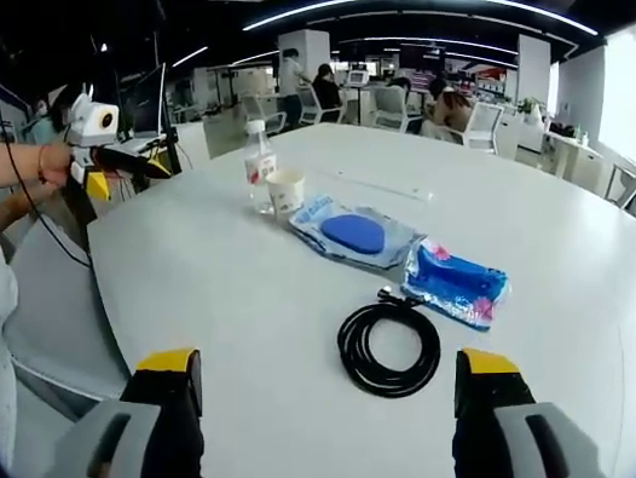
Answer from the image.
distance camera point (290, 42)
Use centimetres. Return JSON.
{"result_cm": 440.8}
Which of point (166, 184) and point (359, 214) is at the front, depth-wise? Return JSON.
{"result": "point (359, 214)"}
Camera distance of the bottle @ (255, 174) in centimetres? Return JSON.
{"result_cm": 44.4}
